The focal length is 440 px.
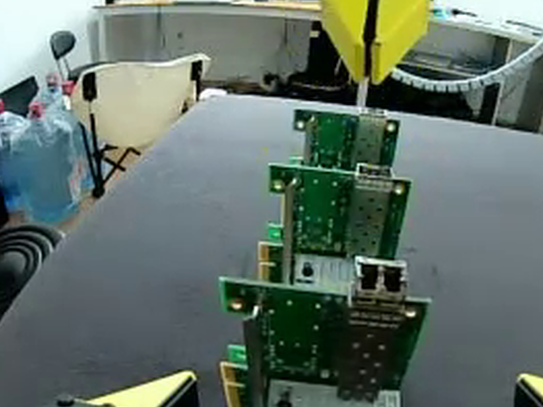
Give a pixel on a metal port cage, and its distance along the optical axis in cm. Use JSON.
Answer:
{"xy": [374, 306], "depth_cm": 11.7}

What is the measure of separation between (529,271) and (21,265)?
31.71 inches

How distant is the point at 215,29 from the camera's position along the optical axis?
3012mm

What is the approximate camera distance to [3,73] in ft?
6.420

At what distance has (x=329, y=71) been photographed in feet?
8.044

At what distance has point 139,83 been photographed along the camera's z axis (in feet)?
4.451

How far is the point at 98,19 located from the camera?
8.594 ft

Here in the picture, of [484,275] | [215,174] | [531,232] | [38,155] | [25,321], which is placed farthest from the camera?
[38,155]

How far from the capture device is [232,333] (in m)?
0.304

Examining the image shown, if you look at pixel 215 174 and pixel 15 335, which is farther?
pixel 215 174

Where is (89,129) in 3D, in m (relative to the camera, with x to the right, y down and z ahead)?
(-0.654, -0.263, 1.440)

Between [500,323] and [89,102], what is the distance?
4.530 feet

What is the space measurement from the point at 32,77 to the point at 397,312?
2586 mm

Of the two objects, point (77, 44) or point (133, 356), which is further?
point (77, 44)

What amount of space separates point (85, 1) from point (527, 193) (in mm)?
2836

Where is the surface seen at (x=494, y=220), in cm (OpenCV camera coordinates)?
(24.1, 1.7, 42.8)

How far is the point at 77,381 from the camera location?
0.855ft

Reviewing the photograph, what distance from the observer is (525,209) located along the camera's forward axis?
0.446m
